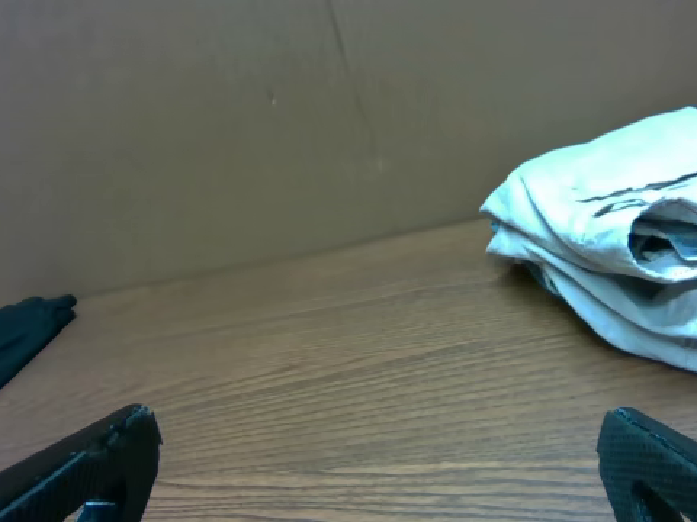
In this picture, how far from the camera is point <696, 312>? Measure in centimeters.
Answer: 26.0
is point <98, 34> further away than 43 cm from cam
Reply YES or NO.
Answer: YES
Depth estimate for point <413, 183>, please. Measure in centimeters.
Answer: 60.1
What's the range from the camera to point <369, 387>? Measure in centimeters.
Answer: 38.9
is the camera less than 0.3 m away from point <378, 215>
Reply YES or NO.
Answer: NO
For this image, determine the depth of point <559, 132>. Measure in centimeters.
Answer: 53.2
